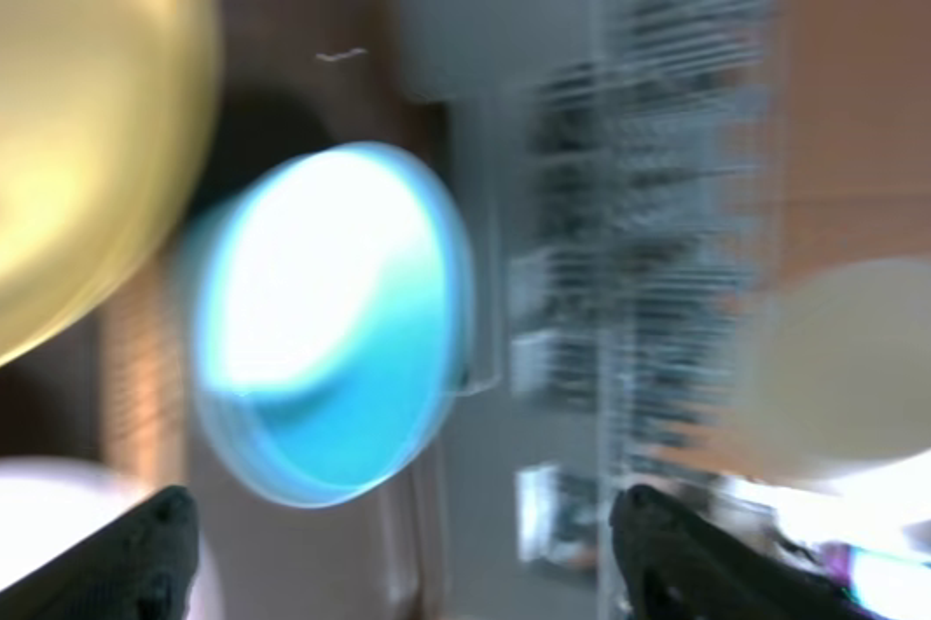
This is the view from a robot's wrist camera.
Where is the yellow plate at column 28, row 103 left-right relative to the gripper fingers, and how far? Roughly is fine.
left: 4 inches
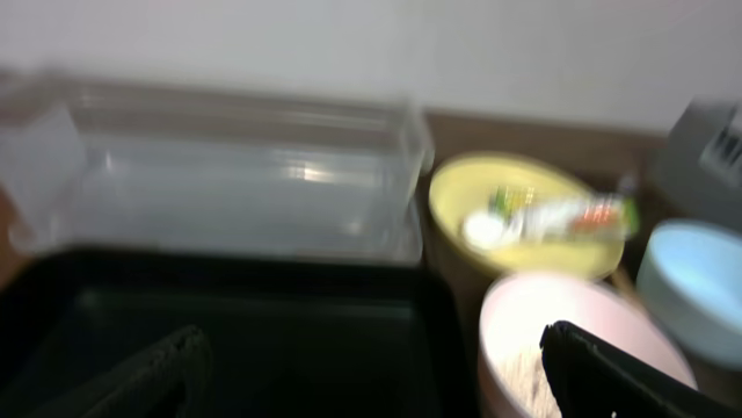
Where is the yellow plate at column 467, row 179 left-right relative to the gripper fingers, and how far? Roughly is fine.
right: 4 inches
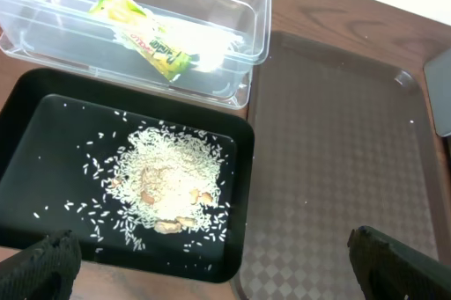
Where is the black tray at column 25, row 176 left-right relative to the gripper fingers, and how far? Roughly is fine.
left: 8 inches
